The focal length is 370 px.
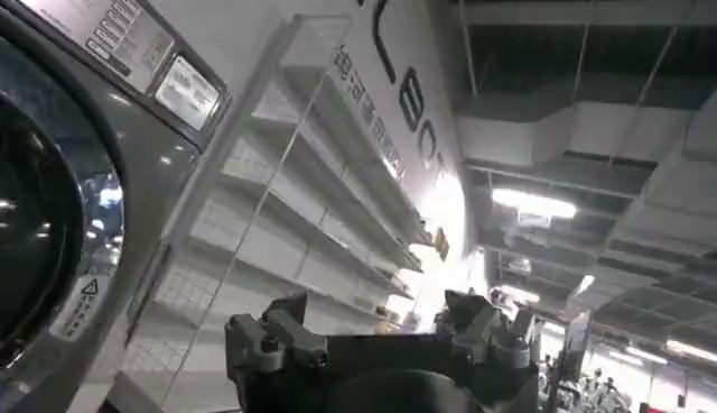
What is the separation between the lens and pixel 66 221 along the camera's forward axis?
0.52 m
